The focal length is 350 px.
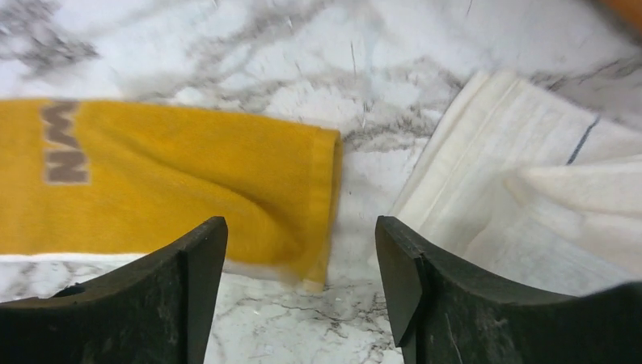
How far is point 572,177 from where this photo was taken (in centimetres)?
19.7

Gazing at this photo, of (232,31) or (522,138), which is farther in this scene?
(232,31)

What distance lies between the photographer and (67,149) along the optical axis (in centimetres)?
27.0

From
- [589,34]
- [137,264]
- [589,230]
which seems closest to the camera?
[137,264]

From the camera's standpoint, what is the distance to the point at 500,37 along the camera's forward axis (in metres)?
0.22

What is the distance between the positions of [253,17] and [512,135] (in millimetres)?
193

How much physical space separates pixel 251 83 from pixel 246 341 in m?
0.19

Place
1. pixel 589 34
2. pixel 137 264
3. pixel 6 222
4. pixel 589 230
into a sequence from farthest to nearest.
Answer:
pixel 6 222
pixel 589 34
pixel 589 230
pixel 137 264

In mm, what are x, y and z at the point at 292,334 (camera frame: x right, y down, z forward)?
(-20, 108, 248)

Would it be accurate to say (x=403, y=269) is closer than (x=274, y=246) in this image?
Yes

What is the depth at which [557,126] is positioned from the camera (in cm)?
21.9

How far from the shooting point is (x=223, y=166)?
0.816 ft

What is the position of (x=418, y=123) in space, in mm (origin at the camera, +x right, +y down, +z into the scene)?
(65, -39, 233)

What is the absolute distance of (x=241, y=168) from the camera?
0.812 ft

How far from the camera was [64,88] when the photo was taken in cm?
27.4

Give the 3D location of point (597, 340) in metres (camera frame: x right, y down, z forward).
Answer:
(0.031, 0.018, 0.039)

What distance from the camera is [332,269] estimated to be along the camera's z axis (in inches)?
9.57

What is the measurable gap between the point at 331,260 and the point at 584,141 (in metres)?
0.18

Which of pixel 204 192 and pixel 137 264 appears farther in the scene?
pixel 204 192

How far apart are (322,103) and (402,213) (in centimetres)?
9.3

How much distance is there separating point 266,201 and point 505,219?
149 millimetres

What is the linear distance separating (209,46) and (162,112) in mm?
59

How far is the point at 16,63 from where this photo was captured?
281mm
